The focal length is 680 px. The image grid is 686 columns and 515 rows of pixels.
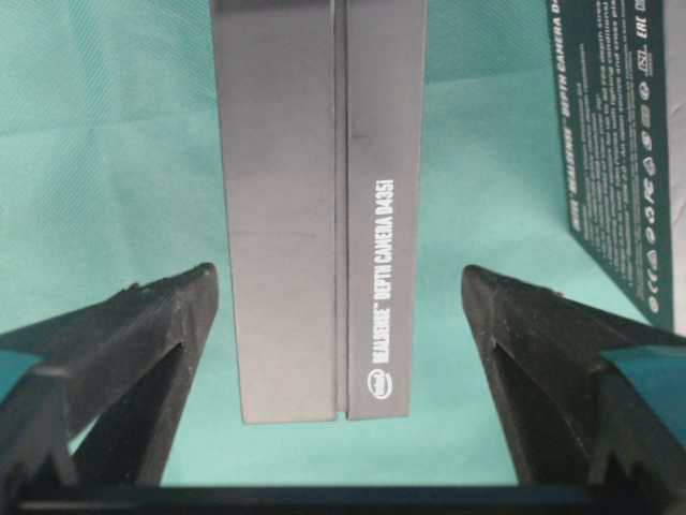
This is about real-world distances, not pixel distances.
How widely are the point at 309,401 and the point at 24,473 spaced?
13.6 centimetres

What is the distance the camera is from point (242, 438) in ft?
1.11

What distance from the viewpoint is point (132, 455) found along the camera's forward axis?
127 mm

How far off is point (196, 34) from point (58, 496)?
0.645 ft

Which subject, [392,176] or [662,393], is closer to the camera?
[662,393]

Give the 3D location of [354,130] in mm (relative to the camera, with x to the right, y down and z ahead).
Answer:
(6, -33, 182)

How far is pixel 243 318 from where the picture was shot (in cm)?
20.5

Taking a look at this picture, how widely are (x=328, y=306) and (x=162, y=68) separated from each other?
11.8 centimetres

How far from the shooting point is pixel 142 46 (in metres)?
0.25

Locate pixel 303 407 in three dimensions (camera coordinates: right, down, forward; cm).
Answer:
(-0.9, 5.0, 21.9)

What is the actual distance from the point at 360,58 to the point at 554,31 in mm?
120

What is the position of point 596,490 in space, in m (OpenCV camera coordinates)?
(0.036, 0.032, 0.093)

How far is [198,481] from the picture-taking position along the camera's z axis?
0.35 metres

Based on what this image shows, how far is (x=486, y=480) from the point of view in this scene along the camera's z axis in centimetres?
36.4

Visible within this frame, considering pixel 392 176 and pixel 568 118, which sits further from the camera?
pixel 568 118

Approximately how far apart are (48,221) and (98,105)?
54 millimetres

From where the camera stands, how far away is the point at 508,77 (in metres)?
0.27

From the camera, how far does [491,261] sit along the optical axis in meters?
0.31

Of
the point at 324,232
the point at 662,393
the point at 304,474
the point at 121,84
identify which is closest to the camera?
the point at 662,393

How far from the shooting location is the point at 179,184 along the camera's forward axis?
0.908 feet

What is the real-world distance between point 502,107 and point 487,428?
0.545 feet

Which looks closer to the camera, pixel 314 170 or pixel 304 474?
pixel 314 170

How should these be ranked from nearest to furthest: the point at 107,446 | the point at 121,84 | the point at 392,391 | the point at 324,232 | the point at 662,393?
the point at 662,393, the point at 107,446, the point at 324,232, the point at 392,391, the point at 121,84
